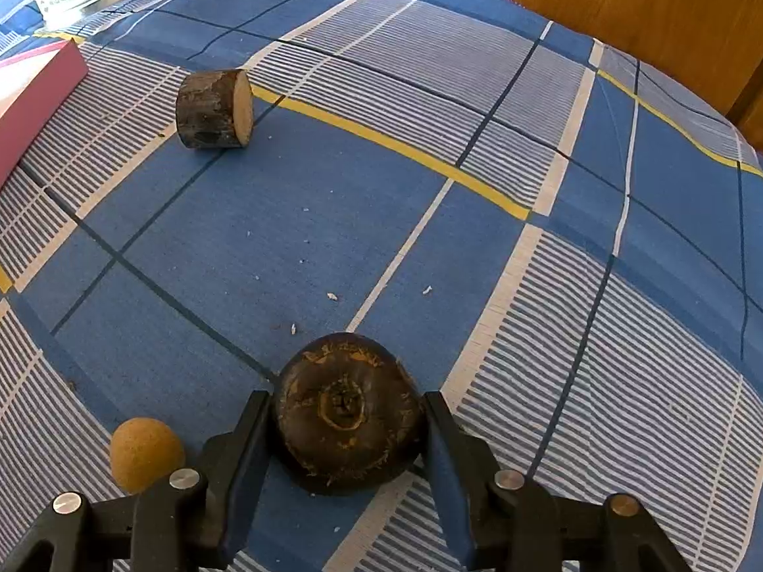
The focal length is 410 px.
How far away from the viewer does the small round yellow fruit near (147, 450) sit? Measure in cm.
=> 9.8
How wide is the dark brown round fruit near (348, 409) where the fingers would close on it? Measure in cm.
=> 3.9
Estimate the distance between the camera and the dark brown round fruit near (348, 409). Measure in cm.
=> 10.1
